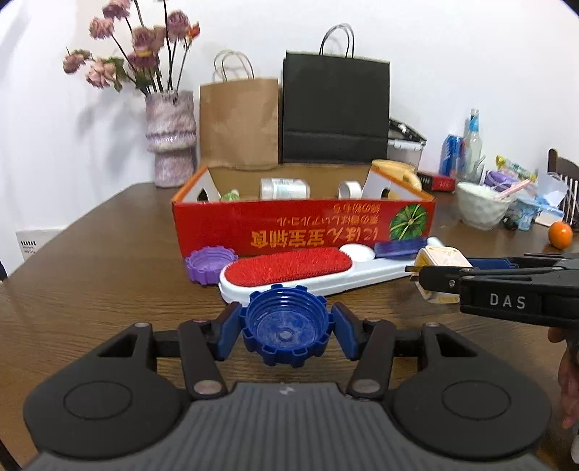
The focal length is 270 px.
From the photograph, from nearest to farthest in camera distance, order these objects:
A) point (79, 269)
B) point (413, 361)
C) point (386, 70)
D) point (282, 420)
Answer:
1. point (282, 420)
2. point (413, 361)
3. point (79, 269)
4. point (386, 70)

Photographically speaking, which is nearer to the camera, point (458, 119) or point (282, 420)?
point (282, 420)

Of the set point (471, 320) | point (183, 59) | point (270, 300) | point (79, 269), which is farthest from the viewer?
point (183, 59)

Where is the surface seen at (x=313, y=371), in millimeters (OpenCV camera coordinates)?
(18, 91, 175)

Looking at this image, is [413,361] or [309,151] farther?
[309,151]

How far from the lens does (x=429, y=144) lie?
27.89 inches

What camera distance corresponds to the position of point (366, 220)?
1.031 ft

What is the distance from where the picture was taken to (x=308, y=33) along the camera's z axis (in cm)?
56.3

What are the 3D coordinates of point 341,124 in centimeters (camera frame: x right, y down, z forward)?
(12.3, -27.3, 57.8)

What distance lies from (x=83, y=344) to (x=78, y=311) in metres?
0.053

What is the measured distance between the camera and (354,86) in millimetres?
539

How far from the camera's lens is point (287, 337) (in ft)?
0.462

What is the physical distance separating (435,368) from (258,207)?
0.251 meters

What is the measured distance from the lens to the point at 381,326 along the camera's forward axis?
0.319ft

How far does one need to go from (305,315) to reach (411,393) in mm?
100

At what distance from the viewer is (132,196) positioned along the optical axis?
0.571 metres

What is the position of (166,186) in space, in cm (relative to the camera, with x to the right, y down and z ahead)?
(-30.6, -13.8, 62.3)

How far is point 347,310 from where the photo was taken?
0.425 feet

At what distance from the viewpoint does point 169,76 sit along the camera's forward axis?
49.1cm

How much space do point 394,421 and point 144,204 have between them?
580 mm

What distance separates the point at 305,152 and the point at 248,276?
45.1 centimetres

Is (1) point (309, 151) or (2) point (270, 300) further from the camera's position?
(1) point (309, 151)

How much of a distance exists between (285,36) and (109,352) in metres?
0.764
